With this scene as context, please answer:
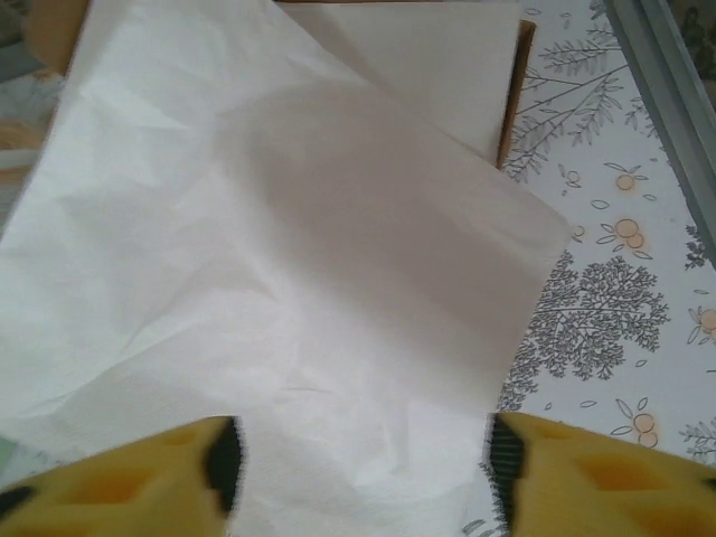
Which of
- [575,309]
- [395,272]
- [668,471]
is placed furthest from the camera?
[575,309]

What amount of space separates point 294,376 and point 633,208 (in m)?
0.19

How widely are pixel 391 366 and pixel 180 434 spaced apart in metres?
0.12

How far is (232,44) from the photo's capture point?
19.5 cm

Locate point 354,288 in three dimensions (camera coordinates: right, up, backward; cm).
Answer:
(-0.3, -0.9, -19.1)

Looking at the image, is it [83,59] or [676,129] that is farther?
[676,129]

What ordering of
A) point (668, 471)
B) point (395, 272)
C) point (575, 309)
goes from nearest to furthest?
point (668, 471) → point (395, 272) → point (575, 309)

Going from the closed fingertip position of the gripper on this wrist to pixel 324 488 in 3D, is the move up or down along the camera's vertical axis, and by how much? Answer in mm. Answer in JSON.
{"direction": "down", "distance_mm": 71}

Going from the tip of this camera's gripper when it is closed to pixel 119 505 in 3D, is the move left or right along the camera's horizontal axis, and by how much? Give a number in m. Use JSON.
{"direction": "left", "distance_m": 0.034}

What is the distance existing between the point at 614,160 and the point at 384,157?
126 millimetres

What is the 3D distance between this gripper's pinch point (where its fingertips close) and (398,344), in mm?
97

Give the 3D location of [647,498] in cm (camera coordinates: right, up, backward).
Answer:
(3.9, -3.1, -5.8)

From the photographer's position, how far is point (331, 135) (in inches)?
7.82

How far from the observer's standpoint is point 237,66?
196 millimetres

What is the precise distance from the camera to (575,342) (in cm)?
21.8

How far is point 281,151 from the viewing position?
7.72 inches

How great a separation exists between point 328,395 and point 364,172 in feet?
0.34

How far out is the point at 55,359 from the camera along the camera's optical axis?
21.1 centimetres

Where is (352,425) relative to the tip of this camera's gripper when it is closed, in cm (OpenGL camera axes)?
(-0.5, -3.5, -10.4)

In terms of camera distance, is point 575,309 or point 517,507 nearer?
point 517,507

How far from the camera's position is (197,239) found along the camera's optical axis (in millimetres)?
202

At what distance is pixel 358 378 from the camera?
0.19m

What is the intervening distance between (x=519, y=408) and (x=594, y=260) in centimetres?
8.5

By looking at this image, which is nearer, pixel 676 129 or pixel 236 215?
pixel 236 215

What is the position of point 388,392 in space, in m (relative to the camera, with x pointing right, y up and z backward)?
(0.012, -0.054, -0.190)

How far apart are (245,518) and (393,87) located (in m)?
0.22

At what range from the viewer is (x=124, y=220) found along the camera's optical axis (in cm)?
20.4
